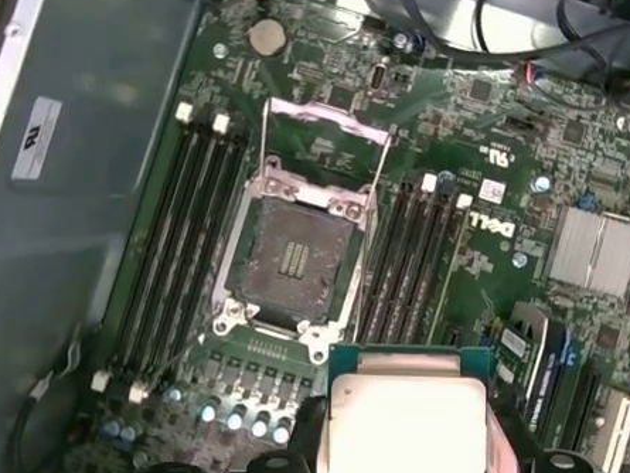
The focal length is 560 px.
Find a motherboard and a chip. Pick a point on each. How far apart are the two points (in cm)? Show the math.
Motherboard: at (354, 189), depth ≈ 31.5 cm
Chip: at (300, 242), depth ≈ 31.0 cm
Offset across the image ≈ 4.2 cm
Depth offset = 31.5 - 31.0 = 0.5 cm
Distance = sqrt(offset across the image^2 + depth offset^2) = sqrt(4.2^2 + 0.5^2) = 4.2 cm
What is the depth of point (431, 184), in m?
0.30
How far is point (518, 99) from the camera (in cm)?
32.1
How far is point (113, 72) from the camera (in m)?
0.24
